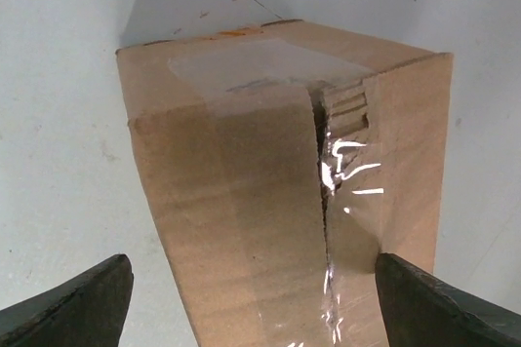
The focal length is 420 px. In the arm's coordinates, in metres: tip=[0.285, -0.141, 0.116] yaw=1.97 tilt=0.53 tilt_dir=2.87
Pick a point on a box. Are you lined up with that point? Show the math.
Box: pixel (289, 116)
Going straight down, the gripper lands at: (252, 262)
Offset right in the picture ≈ 0.006 m
Offset up in the picture ≈ 0.055 m
Picture right, in the arm's axes = (cos(yaw), sin(yaw)) = (cos(1.97), sin(1.97)) = (-0.389, 0.921)
Picture up, in the arm's axes = (-sin(yaw), cos(yaw)) = (-0.921, -0.389)
Move = offset right × picture right + offset up × picture up = 0.006 × (-0.389, 0.921) + 0.055 × (-0.921, -0.389) = (-0.053, -0.016) m
Goal = tip + move = (0.285, -0.141) + (-0.053, -0.016) = (0.232, -0.157) m
Length of the move = √((-0.053)² + (-0.016)²) = 0.055 m
Lined up (within 0.02 m)? 0.055 ≥ 0.02, so no
